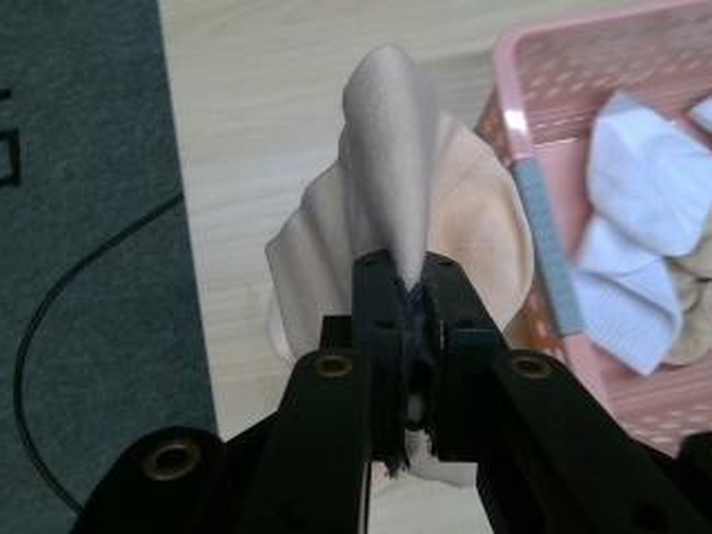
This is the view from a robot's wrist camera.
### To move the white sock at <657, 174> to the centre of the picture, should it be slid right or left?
left

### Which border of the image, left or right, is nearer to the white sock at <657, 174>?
right

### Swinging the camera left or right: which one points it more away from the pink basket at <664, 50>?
left

